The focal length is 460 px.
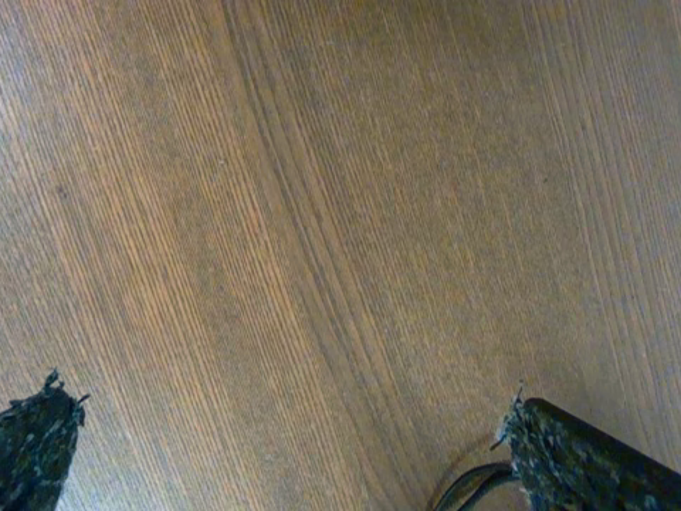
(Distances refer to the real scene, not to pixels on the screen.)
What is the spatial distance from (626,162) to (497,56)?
10.6 cm

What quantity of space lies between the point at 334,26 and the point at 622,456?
0.741 ft

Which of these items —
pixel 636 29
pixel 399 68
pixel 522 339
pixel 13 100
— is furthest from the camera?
pixel 636 29

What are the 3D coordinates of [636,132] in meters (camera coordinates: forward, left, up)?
(0.296, -0.181, 0.075)

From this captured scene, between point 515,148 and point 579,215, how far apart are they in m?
0.06

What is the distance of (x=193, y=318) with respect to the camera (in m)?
0.22

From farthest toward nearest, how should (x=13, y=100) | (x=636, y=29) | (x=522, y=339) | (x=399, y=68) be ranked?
1. (x=636, y=29)
2. (x=522, y=339)
3. (x=399, y=68)
4. (x=13, y=100)

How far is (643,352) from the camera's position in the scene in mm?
300

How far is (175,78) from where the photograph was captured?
21.4 centimetres

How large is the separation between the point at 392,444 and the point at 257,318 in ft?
0.33

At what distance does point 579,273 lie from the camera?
0.28 m

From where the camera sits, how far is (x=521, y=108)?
0.27m

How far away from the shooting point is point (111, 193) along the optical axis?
0.677 feet

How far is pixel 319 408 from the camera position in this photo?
238mm

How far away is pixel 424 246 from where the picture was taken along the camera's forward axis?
0.25m

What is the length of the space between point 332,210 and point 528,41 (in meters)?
0.15

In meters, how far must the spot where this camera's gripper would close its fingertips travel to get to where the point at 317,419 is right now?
0.15

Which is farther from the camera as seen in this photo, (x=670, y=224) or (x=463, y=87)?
(x=670, y=224)

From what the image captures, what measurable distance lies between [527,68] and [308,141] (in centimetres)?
13.8

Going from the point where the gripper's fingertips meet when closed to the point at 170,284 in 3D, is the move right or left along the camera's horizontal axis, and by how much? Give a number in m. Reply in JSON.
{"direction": "left", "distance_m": 0.073}

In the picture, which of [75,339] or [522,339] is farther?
[522,339]

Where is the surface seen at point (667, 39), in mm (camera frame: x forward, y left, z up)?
(302, -203, 135)

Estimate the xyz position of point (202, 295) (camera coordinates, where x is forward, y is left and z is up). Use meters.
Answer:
(0.220, 0.067, -0.020)

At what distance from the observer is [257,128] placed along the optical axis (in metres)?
0.23

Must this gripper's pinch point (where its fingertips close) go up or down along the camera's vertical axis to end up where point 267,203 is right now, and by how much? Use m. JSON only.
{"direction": "up", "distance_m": 0.060}

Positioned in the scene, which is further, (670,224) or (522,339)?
(670,224)

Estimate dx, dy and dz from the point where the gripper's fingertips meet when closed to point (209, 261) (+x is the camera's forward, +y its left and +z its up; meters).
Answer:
(0.126, 0.056, 0.031)
